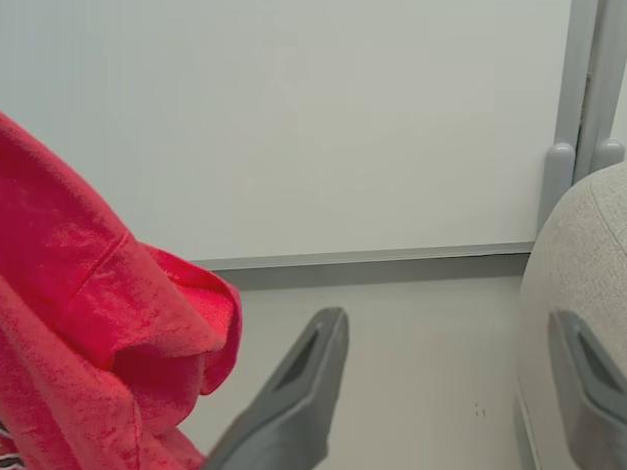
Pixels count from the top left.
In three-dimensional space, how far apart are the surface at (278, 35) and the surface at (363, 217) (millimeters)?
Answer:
260 mm
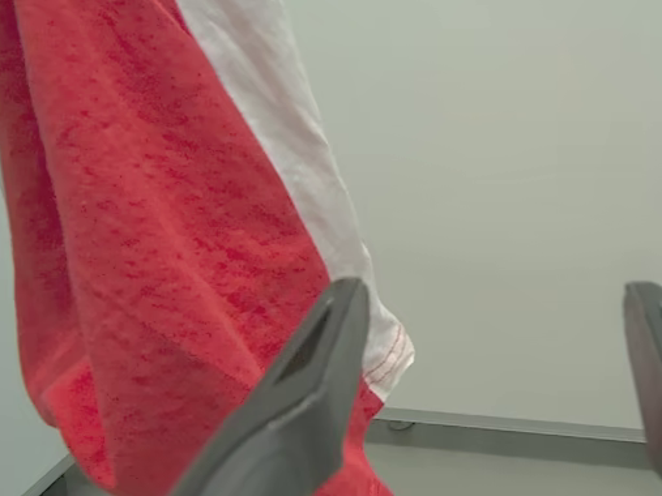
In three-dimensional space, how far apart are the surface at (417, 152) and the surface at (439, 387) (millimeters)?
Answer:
313 mm
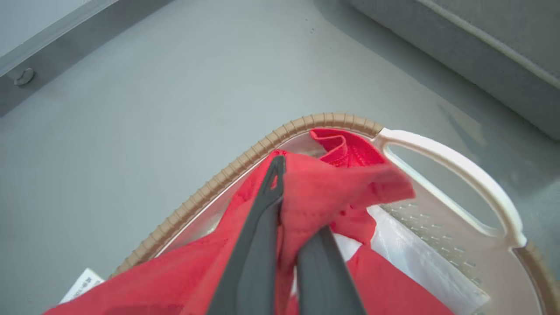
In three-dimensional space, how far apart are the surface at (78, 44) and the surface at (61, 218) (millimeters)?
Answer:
313 mm
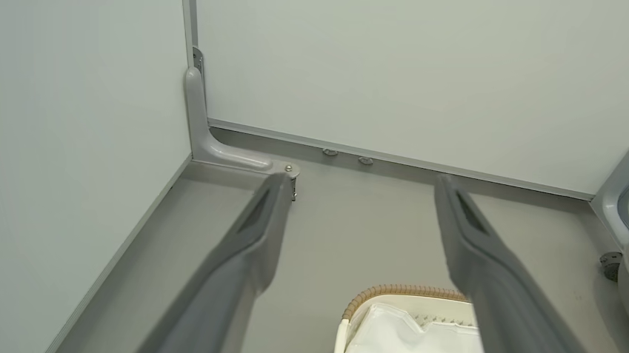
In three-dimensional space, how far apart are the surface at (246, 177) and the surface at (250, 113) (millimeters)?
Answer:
142 mm
